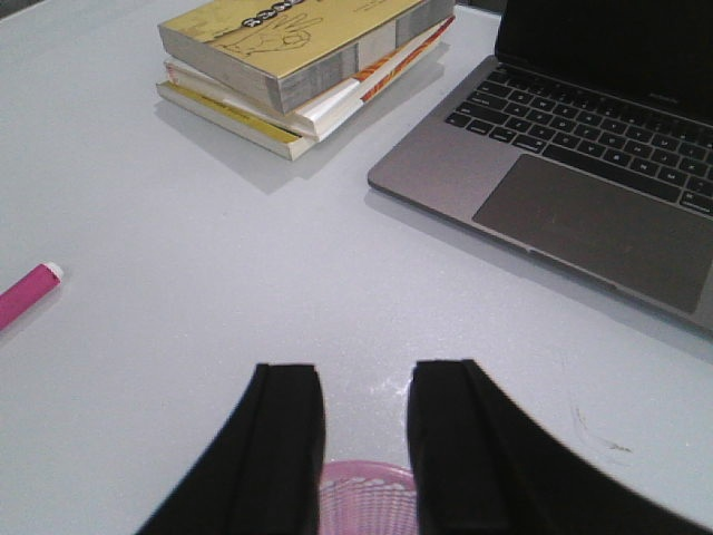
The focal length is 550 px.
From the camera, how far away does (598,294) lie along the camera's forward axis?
0.333 metres

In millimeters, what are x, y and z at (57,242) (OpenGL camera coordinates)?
(-198, 8, -371)

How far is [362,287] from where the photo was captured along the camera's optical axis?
34.1cm

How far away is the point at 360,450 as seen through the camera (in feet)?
0.892

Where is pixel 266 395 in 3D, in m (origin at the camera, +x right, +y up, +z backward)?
(-0.016, -0.026, -0.100)

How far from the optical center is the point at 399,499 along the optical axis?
0.544 ft

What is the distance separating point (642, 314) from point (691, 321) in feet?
0.080

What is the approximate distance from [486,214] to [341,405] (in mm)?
163

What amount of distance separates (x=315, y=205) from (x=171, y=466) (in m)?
0.194

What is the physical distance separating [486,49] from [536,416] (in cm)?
37.6

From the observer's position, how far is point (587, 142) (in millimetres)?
416

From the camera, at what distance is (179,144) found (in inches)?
17.39

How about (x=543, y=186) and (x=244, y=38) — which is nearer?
(x=543, y=186)

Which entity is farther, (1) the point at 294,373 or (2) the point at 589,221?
(2) the point at 589,221

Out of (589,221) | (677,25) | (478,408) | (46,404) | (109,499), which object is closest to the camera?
(478,408)

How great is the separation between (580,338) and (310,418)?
10.22 inches

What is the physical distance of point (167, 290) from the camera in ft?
1.123

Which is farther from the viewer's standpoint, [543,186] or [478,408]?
[543,186]

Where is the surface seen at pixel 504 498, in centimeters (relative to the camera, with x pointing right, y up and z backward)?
(2.1, -3.3, -7.6)

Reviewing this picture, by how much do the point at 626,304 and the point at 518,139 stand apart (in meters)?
0.153

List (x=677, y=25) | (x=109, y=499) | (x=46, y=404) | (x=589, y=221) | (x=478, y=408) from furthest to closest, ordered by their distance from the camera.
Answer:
(x=677, y=25) > (x=589, y=221) > (x=46, y=404) > (x=109, y=499) > (x=478, y=408)

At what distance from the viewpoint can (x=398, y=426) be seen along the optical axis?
0.280 meters

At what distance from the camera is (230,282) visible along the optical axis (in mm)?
345
